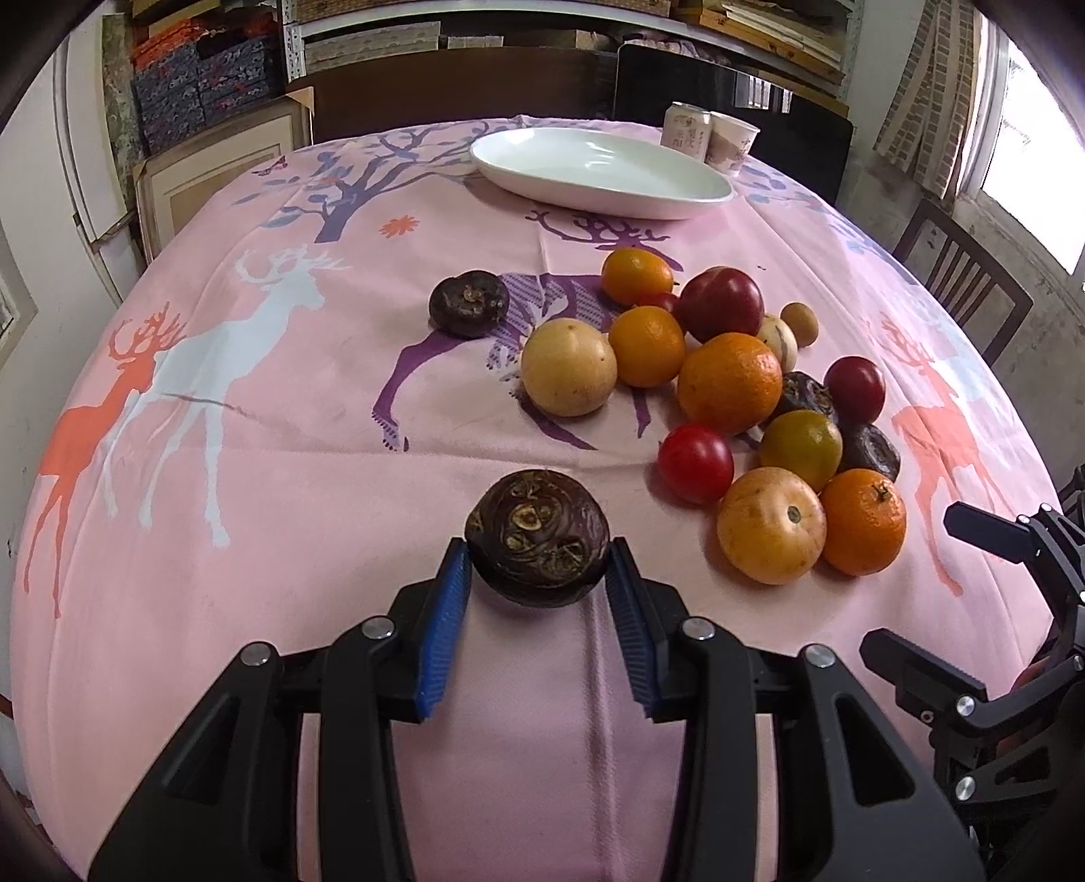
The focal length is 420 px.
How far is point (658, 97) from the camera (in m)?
0.845
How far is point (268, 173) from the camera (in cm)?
40.7
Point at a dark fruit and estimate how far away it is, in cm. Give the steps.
Position in the image: (536, 534)
Edge pixels: (489, 489), (590, 589)
Size in pixels = √((590 - 489)² + (589 - 489)²) = 142 px
Real size ≈ 4.0 cm
Distance from the camera = focal length × real size / size in pixels = 420 × 4.0 / 142 = 11.8 cm
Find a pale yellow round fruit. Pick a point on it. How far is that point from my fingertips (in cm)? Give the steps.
Where the fingertips would meet: at (536, 556), depth ≈ 13.1 cm
Pale yellow round fruit: at (567, 362), depth ≈ 15.6 cm
Forward = object depth - fingertip depth = 15.6 - 13.1 = 2.5 cm
Right of the fingertips ≈ 1.2 cm
Down from the fingertips ≈ -6.7 cm
Total distance = √(forward² + right² + down²) = √(2.5² + 1.2² + (-6.7)²) = 7.3 cm
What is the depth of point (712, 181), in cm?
34.0
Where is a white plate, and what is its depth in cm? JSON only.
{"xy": [597, 173], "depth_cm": 36.5}
